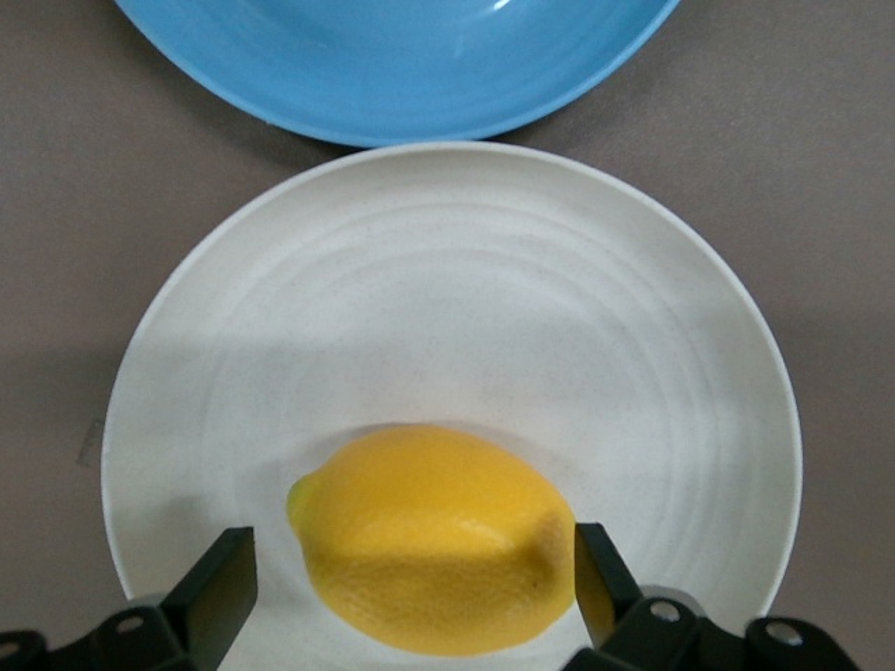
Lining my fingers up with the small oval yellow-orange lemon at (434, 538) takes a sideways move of 6 mm to the right.
